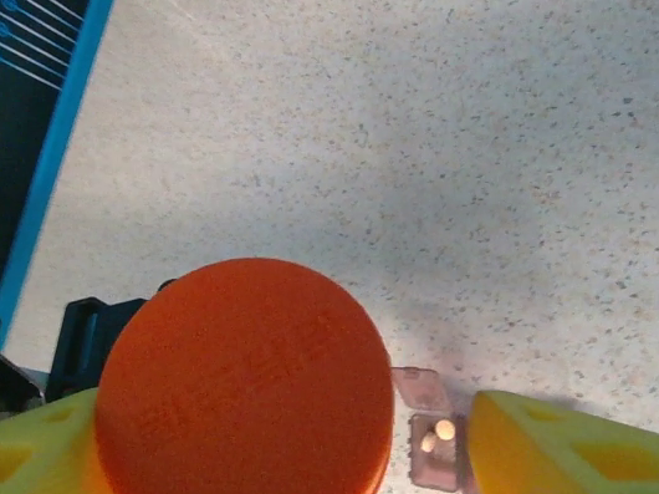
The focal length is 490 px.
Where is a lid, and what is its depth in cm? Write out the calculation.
Pixel: (245, 412)
Endpoints: (98, 394), (392, 394)
Size in the image = 392 − 98 = 294 px
Real size ≈ 4.6 cm
Distance = focal length × real size ÷ size in the image = 490 × 4.6 ÷ 294 = 7.7 cm
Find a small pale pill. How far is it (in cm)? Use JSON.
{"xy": [444, 429], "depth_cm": 27.1}
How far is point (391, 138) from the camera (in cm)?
35.6
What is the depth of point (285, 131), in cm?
41.8
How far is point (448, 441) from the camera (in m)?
0.27
